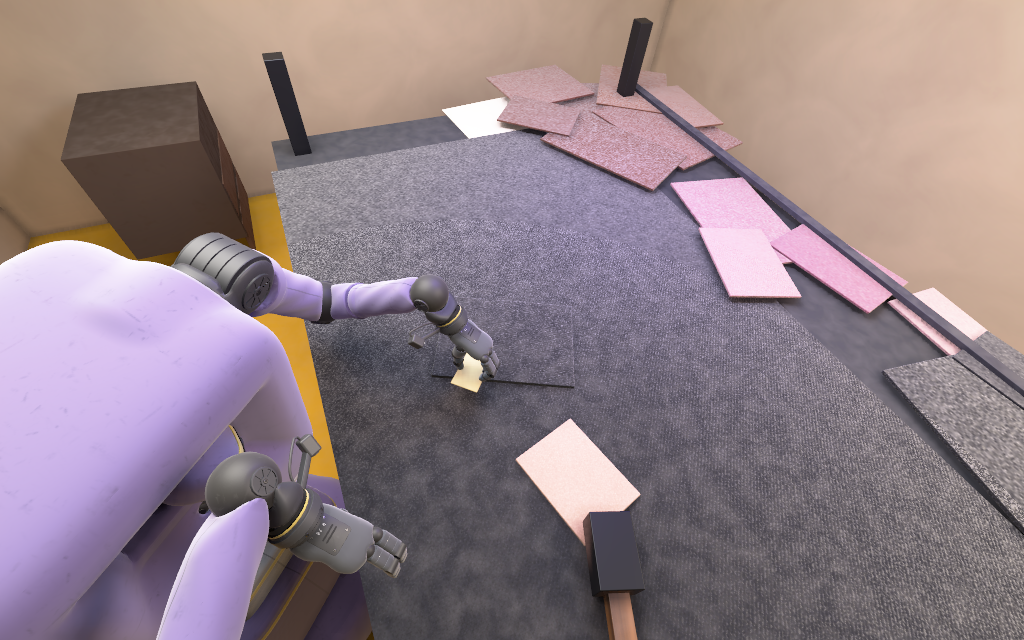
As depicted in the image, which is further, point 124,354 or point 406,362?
point 406,362

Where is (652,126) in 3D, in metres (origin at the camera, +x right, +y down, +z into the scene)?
(0.552, -0.760, 1.790)

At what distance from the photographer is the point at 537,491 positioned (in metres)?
0.87

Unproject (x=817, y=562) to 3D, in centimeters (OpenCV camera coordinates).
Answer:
(55.3, 43.9, 82.5)

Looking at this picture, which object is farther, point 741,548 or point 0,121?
point 0,121

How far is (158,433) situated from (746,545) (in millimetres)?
925

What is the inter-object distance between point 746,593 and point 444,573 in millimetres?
521

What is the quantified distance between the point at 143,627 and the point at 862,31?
9.262 feet

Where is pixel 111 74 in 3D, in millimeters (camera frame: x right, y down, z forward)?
(-1695, -1039, 1928)

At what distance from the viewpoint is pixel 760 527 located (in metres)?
0.86

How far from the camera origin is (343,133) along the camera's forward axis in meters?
1.65

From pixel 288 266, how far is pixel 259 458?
1.98 metres

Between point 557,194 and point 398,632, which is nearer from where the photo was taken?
point 398,632

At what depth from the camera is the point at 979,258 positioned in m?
1.76

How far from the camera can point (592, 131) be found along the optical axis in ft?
5.63

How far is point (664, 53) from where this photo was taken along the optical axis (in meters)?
2.90

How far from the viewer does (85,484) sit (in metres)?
0.43

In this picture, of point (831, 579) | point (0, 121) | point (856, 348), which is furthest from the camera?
point (0, 121)

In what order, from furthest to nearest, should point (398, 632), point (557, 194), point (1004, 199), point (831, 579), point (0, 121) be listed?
1. point (0, 121)
2. point (1004, 199)
3. point (557, 194)
4. point (831, 579)
5. point (398, 632)

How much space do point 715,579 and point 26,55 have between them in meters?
2.88

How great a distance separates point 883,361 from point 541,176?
1.10 meters

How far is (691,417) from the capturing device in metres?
1.00

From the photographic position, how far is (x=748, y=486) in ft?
2.97
